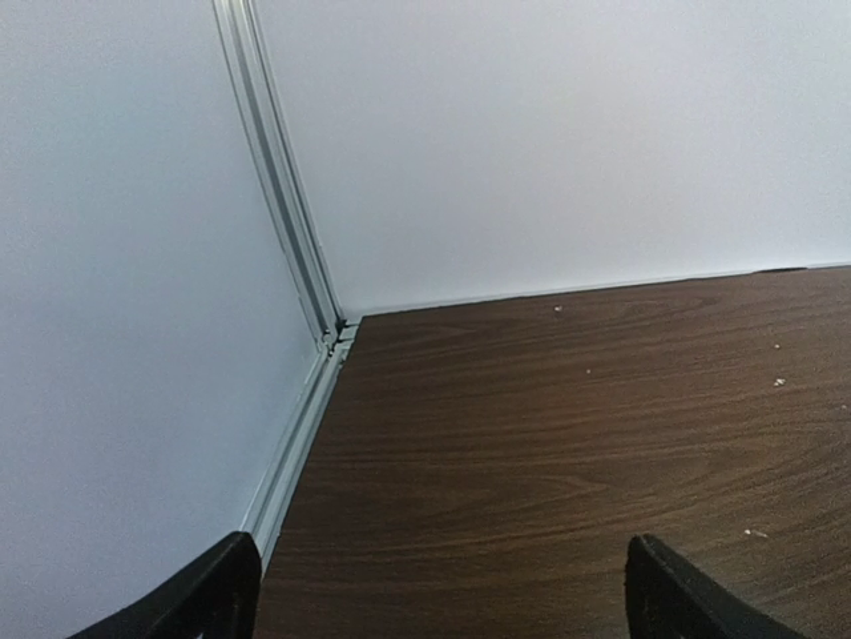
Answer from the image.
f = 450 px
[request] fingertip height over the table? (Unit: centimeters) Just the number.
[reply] 12.5
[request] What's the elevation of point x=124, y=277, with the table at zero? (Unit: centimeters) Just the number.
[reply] 16.3
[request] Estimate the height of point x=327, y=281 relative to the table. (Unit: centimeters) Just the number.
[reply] 3.5
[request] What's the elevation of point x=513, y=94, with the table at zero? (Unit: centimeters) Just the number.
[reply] 19.7
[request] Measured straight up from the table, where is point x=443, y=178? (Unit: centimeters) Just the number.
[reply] 12.5
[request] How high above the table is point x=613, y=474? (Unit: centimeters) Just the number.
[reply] 0.0
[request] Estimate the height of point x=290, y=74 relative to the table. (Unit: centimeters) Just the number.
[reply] 26.1
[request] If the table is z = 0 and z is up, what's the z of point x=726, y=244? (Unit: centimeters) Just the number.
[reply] 2.8
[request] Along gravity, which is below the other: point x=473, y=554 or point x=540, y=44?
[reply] point x=473, y=554
